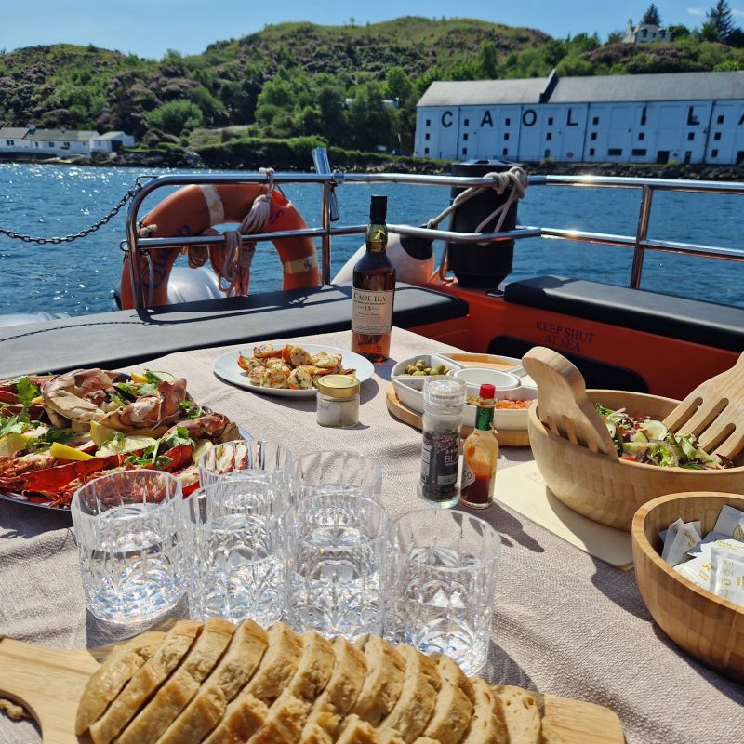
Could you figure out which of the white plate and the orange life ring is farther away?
The orange life ring

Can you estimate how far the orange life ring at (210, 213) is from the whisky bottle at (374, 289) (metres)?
1.42 m

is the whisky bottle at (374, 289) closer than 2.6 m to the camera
Yep

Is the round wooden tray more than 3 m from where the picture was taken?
Nope

